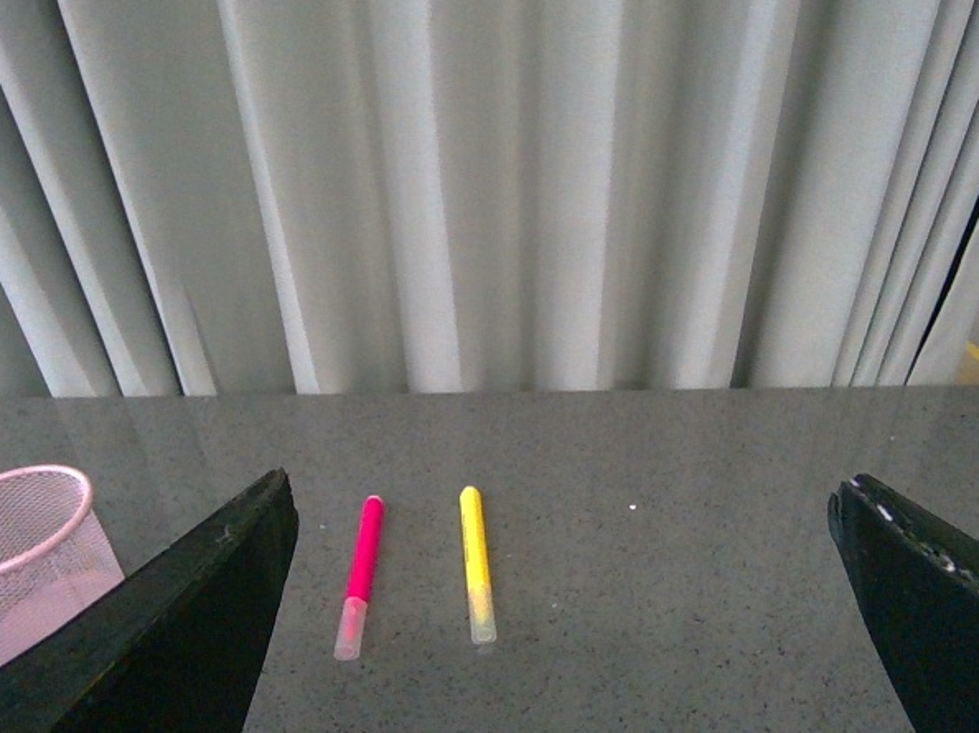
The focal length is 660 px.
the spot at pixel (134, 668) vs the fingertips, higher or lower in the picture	Lower.
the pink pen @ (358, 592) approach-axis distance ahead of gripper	0.21 m.
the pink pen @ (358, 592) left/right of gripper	Left.
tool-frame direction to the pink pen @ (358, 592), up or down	Down.
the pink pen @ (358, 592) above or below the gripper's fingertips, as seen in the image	Below.
